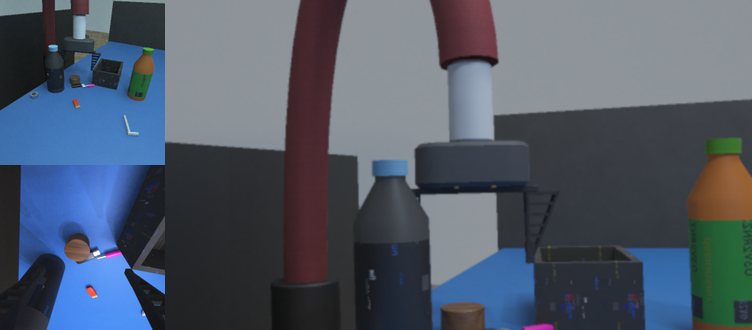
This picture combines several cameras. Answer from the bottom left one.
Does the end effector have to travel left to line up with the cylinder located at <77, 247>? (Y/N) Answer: Y
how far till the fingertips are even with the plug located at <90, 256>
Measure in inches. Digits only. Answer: 2.3
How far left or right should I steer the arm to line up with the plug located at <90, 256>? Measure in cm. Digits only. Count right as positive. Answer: +1.1
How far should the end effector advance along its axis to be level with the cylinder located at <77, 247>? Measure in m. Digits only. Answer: 0.038
